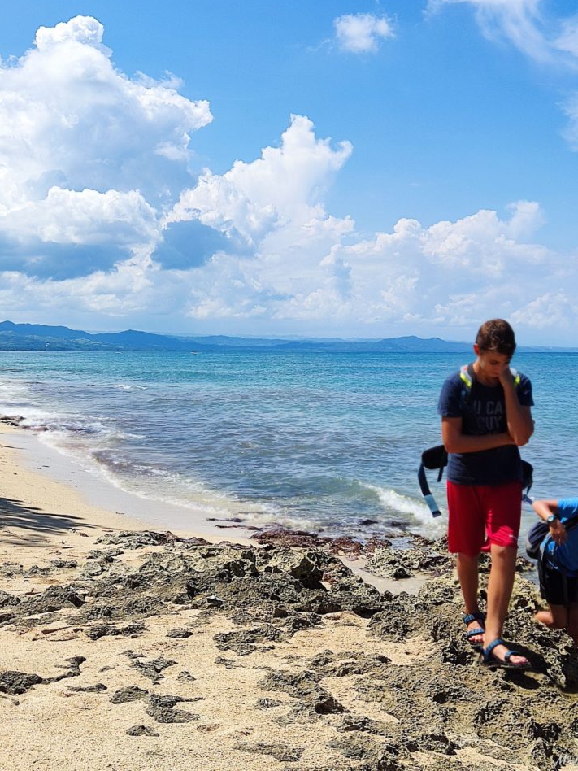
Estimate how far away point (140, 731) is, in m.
3.318
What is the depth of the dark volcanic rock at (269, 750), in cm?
318.4
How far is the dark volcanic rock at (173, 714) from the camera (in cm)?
355.1
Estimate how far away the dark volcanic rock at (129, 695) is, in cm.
372.3
